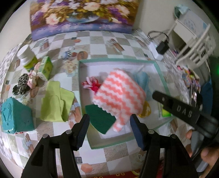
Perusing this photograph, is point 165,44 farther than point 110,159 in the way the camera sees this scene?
Yes

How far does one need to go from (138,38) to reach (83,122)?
0.525 metres

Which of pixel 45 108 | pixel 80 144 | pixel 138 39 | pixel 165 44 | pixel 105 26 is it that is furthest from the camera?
pixel 138 39

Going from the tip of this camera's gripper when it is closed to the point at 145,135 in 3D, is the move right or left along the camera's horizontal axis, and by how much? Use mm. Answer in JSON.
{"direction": "right", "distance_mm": 36}

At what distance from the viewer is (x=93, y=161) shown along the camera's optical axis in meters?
0.157

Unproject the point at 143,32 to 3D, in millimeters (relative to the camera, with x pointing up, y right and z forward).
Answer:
(425, 234, 428)

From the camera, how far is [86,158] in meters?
0.158

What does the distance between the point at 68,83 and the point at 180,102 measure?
25.5 centimetres

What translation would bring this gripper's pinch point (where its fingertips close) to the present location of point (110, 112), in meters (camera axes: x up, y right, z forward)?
(-0.005, 0.003, 0.049)

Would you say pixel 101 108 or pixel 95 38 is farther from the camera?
pixel 95 38

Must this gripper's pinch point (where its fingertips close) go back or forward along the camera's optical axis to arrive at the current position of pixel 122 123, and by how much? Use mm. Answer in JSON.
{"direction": "forward", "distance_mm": 22}

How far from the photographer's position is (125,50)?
0.318 meters

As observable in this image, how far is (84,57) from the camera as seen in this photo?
0.872 feet

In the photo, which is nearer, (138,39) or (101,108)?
(101,108)

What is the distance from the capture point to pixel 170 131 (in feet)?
0.762

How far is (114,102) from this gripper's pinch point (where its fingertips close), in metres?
0.054

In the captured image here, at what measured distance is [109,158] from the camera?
0.548 ft

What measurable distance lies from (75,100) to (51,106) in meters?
0.070

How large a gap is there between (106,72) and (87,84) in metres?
0.082

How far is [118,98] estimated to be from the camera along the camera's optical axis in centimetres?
18.1

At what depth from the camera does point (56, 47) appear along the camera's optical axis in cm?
26.3

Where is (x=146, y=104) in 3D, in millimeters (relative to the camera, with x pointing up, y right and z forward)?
(-29, 107, 224)

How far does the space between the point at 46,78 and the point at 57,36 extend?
0.277 m

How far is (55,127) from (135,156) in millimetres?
231

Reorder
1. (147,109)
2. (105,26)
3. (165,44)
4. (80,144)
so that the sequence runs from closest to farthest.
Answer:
1. (80,144)
2. (147,109)
3. (165,44)
4. (105,26)

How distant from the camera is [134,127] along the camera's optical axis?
0.307 feet

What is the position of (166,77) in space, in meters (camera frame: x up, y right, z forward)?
(0.077, 0.273, 0.324)
